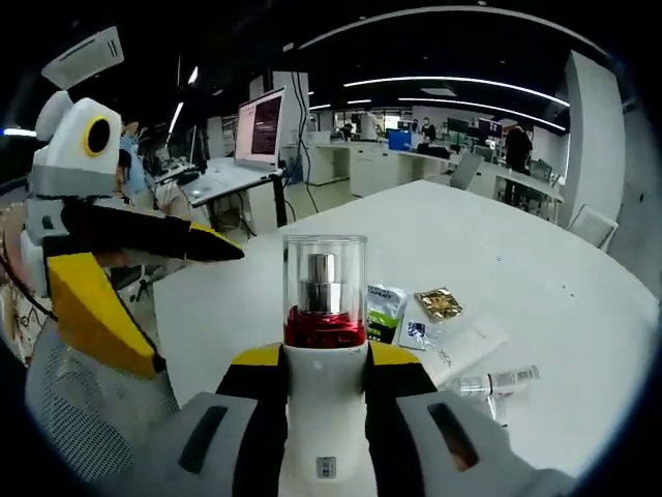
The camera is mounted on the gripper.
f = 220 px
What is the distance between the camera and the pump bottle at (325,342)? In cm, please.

Around 8.8 centimetres

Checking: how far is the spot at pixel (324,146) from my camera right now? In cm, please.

Around 318.4 centimetres

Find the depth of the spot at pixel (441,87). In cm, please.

Around 411.0 centimetres

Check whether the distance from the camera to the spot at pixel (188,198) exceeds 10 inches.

Yep

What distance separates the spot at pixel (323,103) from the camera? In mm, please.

Around 4834 millimetres

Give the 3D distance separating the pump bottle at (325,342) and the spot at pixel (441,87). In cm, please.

Around 670.5 centimetres

